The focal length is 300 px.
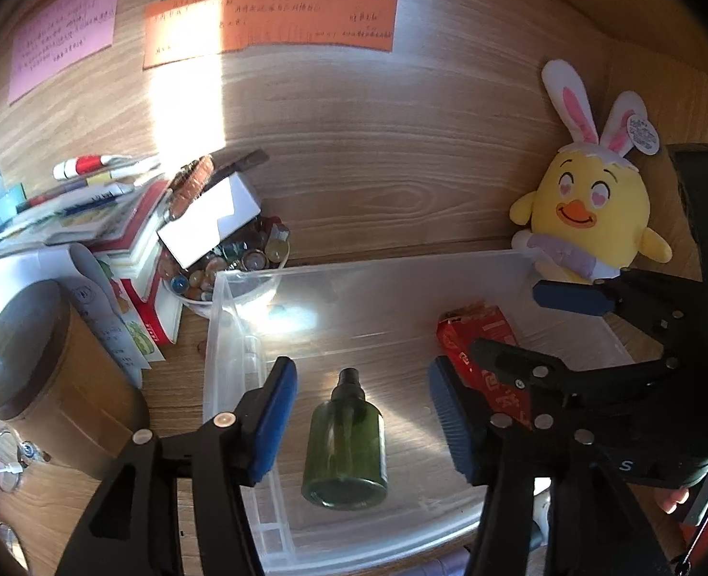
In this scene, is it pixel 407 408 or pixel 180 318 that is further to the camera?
pixel 180 318

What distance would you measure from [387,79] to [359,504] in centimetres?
29.4

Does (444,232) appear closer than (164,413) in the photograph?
No

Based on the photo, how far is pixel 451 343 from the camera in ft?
0.699

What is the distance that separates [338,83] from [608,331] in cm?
28.7

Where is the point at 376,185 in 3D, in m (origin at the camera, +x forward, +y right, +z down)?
(0.279, 0.022, -0.101)

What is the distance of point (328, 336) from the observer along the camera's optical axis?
223 mm

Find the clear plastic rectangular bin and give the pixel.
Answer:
(229, 314)

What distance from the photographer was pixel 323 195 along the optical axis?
27.1 cm

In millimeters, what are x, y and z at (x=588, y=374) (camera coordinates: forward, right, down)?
(84, 91, 34)

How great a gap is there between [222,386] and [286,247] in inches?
5.06

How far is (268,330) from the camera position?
20.8 cm

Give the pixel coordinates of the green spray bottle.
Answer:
(344, 454)

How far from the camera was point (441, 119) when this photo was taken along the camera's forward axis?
0.806 ft

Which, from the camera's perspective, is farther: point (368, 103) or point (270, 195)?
point (270, 195)

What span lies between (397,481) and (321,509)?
0.162 feet

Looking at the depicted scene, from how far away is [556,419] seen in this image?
71 millimetres

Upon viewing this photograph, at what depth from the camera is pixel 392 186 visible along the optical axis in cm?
28.3

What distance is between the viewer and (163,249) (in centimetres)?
19.5
